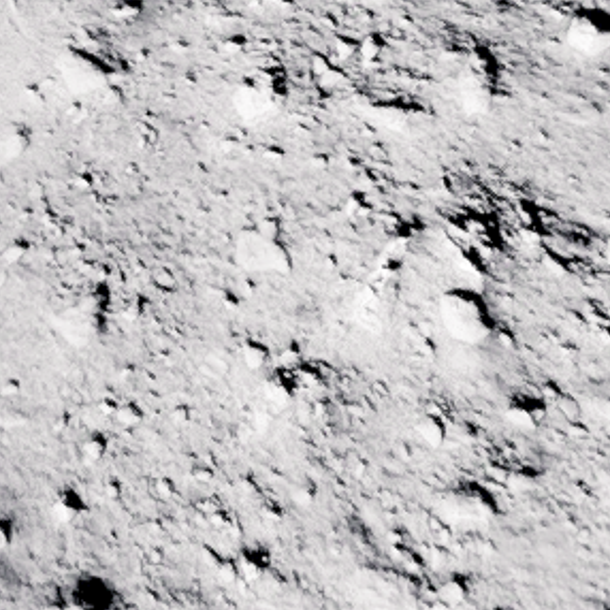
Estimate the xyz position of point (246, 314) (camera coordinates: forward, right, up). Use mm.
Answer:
(1027, -87, -6)

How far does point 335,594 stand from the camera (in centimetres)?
91

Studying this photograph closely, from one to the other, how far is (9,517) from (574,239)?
0.88 metres

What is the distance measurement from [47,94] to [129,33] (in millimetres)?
195

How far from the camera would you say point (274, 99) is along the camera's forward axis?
1132 millimetres

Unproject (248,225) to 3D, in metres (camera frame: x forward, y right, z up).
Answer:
(1.07, -0.09, 0.13)

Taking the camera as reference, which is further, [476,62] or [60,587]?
[476,62]

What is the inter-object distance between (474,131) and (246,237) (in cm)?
39

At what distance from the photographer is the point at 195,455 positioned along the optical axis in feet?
3.24

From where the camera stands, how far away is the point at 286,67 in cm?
115

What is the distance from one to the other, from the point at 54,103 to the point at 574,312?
972 millimetres

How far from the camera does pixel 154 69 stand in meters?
1.21

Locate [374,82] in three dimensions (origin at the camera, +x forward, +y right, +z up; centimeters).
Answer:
(110, 12, 38)

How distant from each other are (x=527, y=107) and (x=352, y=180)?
11.5 inches

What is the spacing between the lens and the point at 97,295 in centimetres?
110

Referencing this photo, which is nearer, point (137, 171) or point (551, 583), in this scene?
point (551, 583)

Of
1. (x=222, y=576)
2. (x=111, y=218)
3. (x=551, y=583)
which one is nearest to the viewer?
(x=551, y=583)

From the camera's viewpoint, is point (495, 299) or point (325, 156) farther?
point (325, 156)

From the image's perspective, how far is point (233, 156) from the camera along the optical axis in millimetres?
1115

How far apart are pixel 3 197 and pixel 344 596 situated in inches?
33.5

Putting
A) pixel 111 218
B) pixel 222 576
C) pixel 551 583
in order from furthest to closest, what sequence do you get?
1. pixel 111 218
2. pixel 222 576
3. pixel 551 583

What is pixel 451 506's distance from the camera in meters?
0.90

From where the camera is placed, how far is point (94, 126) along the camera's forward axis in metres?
1.20
